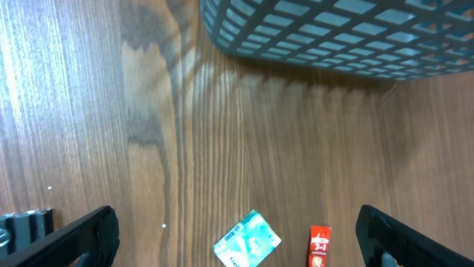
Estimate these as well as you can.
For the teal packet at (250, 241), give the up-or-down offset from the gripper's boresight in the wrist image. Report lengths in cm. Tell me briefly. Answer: The teal packet at (250, 241) is 18.7 cm down.
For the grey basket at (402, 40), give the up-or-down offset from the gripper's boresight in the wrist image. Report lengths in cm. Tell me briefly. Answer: The grey basket at (402, 40) is 5.4 cm up.
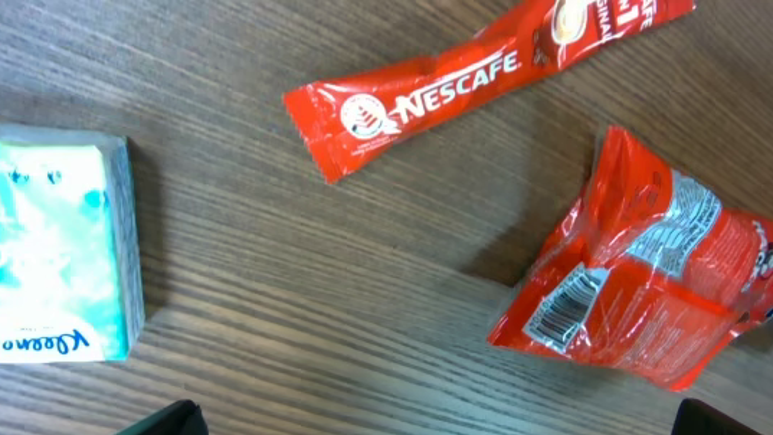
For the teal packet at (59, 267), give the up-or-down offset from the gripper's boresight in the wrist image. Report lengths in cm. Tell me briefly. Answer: The teal packet at (59, 267) is 0.9 cm up.
